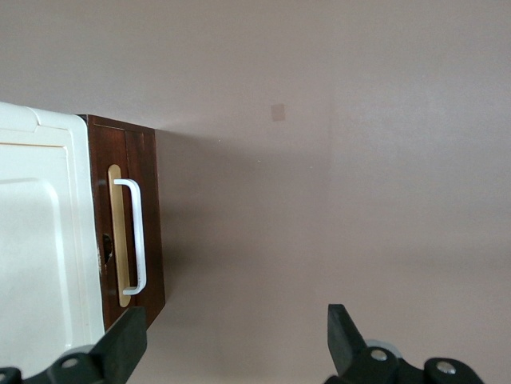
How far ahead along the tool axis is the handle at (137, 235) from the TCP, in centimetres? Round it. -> 28 cm.
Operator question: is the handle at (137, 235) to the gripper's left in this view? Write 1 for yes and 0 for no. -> 1
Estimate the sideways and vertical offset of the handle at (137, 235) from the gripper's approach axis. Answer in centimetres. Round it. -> Left by 16 cm, down by 5 cm.
